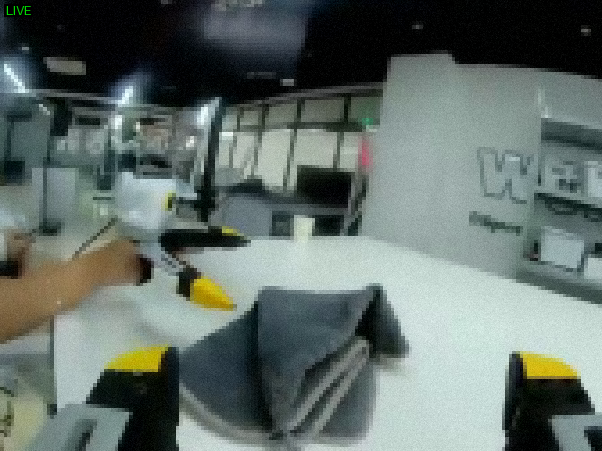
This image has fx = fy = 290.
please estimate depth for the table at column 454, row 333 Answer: The depth is 0.41 m.
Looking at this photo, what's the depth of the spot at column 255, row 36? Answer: The camera is 0.61 m from the spot at column 255, row 36.
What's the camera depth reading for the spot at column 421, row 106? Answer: Somewhere near 2.59 m.
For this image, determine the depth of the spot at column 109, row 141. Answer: Its depth is about 5.02 m.
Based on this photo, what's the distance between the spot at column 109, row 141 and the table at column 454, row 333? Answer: About 6.71 m, straight-line.
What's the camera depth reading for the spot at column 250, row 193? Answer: About 2.57 m.
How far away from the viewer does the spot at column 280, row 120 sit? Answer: Estimated at 4.87 m.
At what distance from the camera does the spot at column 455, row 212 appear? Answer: Roughly 2.46 m from the viewpoint.
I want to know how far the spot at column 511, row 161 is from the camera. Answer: Looks like 2.07 m.
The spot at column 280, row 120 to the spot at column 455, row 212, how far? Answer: Around 3.52 m, point to point.
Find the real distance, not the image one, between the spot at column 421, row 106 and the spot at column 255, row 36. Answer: Estimated: 2.52 m.
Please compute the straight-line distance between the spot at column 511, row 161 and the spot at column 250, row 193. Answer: That's roughly 2.45 m.
